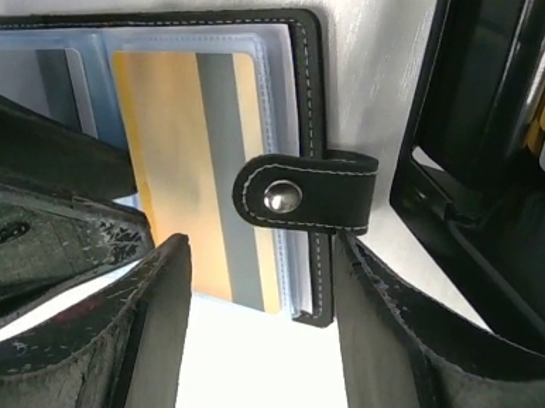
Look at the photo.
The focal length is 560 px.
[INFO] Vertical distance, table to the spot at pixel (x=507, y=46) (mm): 39
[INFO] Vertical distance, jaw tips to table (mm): 32
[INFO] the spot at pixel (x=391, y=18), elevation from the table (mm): 0
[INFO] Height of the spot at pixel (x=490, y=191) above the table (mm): 38
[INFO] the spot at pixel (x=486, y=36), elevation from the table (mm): 38
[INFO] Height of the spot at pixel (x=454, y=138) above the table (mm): 38
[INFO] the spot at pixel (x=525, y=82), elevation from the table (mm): 36
